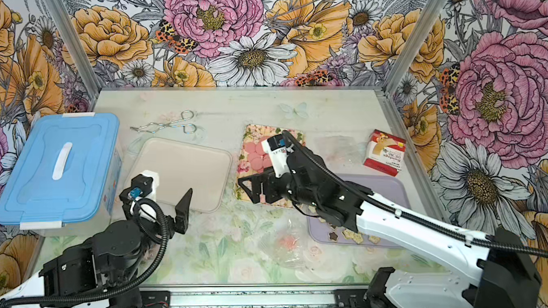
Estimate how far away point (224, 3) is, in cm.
100.5
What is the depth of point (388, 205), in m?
0.530
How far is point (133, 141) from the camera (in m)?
1.077
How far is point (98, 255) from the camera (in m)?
0.451
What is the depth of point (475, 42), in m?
0.847
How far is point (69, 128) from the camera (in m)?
0.888
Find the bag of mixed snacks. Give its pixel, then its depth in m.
(284, 246), 0.810 m
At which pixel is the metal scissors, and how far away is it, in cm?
(186, 116), 115.6 cm
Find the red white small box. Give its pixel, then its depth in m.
(385, 152), 1.002 m
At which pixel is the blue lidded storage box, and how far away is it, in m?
(66, 179), 0.788 m
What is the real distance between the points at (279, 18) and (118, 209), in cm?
80.0
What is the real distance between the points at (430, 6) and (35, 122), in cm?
126.4
